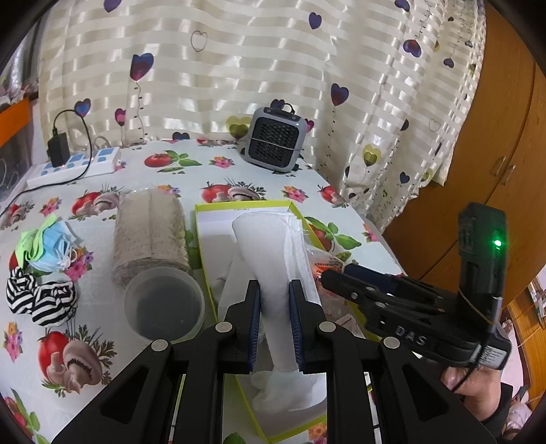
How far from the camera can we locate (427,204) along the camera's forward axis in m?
0.762

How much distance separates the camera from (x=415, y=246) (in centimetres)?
83.2

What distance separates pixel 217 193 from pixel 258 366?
27.9cm

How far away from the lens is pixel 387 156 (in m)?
0.741

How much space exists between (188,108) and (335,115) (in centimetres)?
39.0

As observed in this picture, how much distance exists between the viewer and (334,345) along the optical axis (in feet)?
0.217

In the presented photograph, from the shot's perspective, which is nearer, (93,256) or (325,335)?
(325,335)

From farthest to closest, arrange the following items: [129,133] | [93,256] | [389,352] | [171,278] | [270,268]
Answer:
1. [129,133]
2. [93,256]
3. [171,278]
4. [270,268]
5. [389,352]

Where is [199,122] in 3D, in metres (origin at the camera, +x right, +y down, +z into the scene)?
(-0.183, -0.274, 0.454)

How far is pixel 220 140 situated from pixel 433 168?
0.835 m

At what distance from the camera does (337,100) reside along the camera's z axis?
47.6 centimetres

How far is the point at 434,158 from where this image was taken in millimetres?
631

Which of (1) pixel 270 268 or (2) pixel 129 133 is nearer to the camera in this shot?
(1) pixel 270 268

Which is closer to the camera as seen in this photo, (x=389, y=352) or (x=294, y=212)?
(x=389, y=352)

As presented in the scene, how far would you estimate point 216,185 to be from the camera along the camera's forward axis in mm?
369

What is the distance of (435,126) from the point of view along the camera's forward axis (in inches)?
20.81

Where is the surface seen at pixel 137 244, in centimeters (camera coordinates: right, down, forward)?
(-12.3, 1.1, 16.3)

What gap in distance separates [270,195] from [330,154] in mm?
313

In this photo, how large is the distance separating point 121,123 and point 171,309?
19.34 inches

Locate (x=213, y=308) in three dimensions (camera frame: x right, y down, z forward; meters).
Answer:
(-0.058, 0.074, 0.189)

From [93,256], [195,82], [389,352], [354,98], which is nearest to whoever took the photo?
[389,352]

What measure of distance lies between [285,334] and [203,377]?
2.54 inches

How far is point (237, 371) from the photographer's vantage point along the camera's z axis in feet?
0.212
